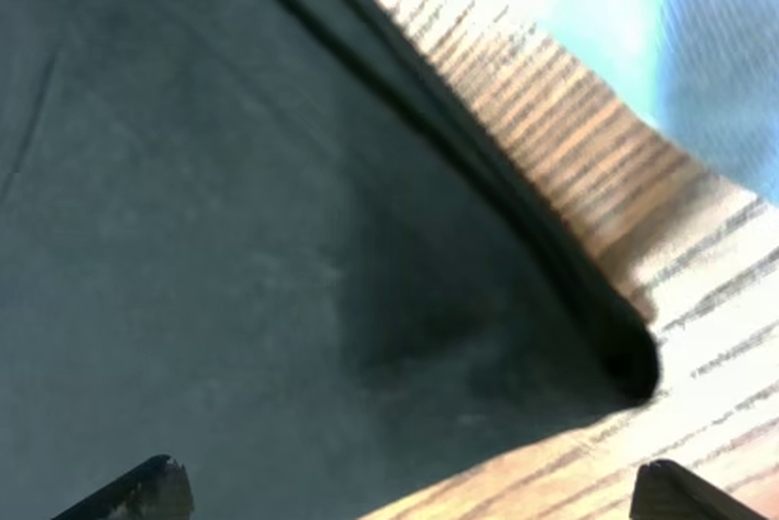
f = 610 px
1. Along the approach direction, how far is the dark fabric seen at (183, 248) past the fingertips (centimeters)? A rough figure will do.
6 cm or so.
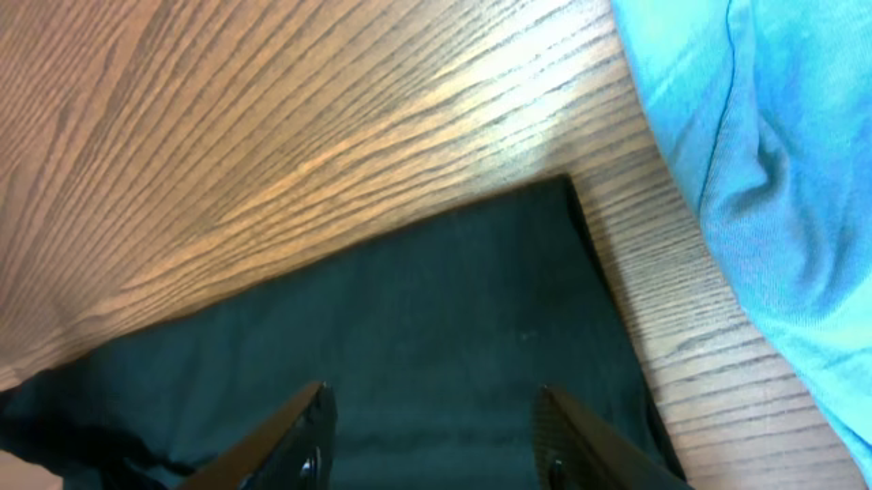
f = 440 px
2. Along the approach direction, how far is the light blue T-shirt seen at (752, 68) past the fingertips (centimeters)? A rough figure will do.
8 cm or so.
